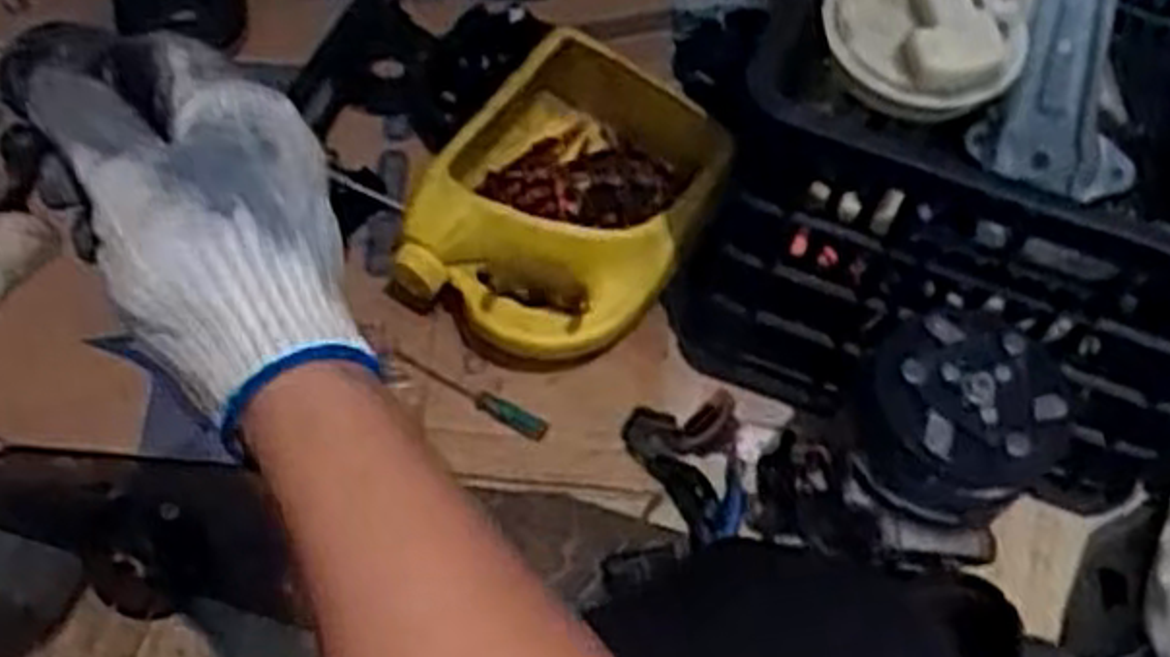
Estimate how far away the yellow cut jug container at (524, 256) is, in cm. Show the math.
Opposite edges: (643, 70), (477, 341)
Physical size ≈ 22.6 cm
Size in pixels = sqrt((643 - 477)^2 + (341 - 70)^2) = 318 px
Focal length ≈ 1330 px
Distance from the camera = focal length * physical size / size in pixels = 1330 * 22.6 / 318 = 94.5 cm
